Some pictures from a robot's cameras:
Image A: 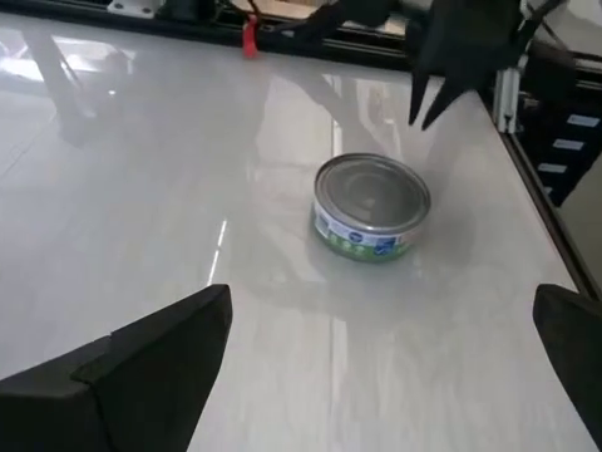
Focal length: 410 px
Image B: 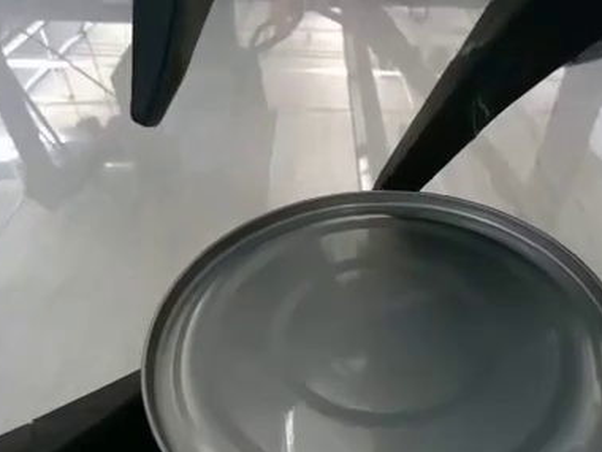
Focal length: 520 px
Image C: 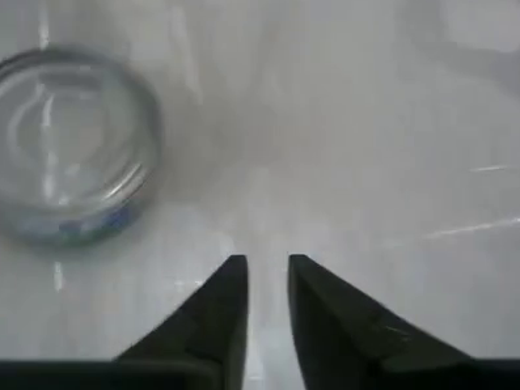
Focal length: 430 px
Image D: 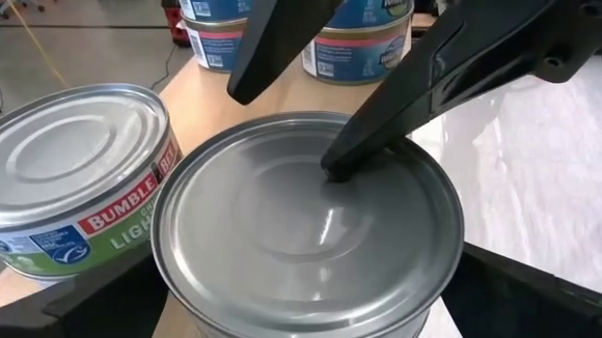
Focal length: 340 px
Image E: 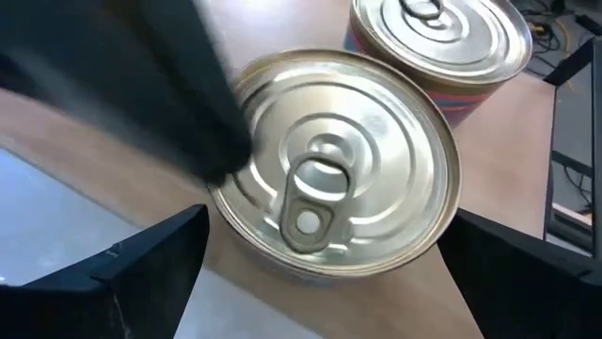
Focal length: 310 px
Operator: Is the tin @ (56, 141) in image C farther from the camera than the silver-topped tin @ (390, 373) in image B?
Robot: yes
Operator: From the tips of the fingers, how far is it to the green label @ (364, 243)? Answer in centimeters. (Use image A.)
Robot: 16.9 cm
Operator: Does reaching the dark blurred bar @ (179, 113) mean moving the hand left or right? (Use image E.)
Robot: left
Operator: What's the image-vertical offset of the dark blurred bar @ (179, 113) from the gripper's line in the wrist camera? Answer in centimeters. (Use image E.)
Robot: 4.6 cm up
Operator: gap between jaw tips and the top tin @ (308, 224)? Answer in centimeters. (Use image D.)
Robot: 1.6 cm
